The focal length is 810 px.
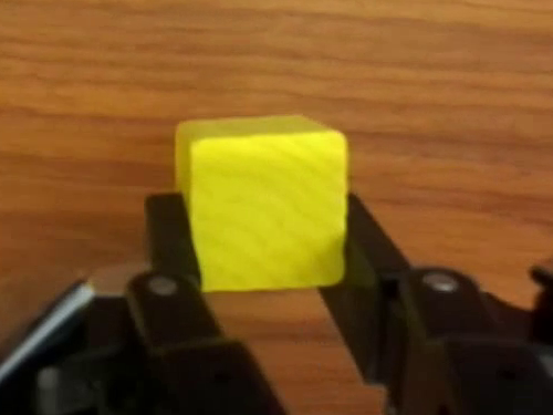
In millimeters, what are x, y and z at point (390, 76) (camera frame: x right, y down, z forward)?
(30, -35, 224)

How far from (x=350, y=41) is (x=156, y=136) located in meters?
0.057

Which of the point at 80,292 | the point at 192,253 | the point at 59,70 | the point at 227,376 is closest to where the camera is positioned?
the point at 227,376

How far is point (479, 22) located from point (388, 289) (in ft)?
0.362

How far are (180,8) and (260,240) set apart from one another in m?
0.080

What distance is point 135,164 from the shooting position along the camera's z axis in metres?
0.216

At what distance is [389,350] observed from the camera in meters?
0.141

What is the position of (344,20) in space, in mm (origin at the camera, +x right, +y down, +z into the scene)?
(17, -49, 217)

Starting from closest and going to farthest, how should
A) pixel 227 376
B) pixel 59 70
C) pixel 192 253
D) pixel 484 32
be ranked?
1. pixel 227 376
2. pixel 192 253
3. pixel 59 70
4. pixel 484 32

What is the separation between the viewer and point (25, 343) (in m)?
0.107

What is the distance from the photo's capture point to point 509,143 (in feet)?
0.773

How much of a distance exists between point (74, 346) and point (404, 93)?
136 mm

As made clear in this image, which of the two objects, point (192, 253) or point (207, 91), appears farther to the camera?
point (207, 91)

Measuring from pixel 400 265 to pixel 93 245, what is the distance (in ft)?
0.344

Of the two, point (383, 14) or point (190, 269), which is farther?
point (383, 14)

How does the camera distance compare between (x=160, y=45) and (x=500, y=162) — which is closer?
(x=160, y=45)

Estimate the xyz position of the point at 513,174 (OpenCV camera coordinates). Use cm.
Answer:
(6.4, -1.0, 23.8)

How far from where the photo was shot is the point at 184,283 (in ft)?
0.421

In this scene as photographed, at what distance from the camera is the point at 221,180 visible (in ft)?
0.503

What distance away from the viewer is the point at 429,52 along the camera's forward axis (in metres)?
0.224

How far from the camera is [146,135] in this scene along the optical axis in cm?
21.5

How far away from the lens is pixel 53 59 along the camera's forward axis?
204 mm

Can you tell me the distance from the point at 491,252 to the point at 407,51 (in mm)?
63
